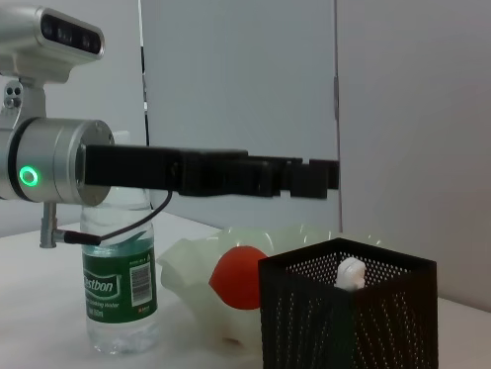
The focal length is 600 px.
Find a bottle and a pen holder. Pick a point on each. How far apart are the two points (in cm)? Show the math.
Bottle: at (119, 267), depth ≈ 47.3 cm
Pen holder: at (318, 324), depth ≈ 31.8 cm
Difference across the image ≈ 12.2 cm
Depth difference = 47.3 - 31.8 = 15.5 cm
Straight-line distance = √(difference across the image² + depth difference²) = √(12.2² + 15.5²) = 19.7 cm
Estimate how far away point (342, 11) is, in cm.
64.4
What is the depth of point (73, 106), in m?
0.949
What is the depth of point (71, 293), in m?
0.639
